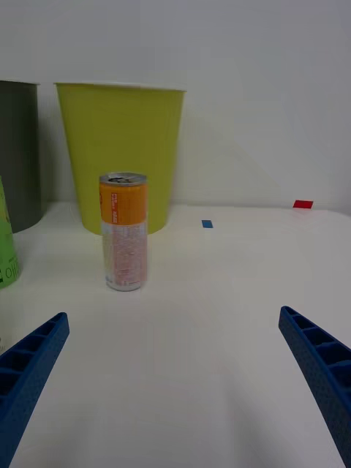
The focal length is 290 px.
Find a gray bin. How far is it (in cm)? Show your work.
Position in the image: (18, 161)
Edges: (15, 82), (23, 229)
Size in the image = √((23 − 15)² + (229 − 82)²) = 147 px
Real size ≈ 22.7 cm
Depth = focal length × real size ÷ size in the image = 290 × 22.7 ÷ 147 = 44.8 cm
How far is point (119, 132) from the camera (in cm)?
40.0
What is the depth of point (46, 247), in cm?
43.6
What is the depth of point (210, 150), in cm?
59.6
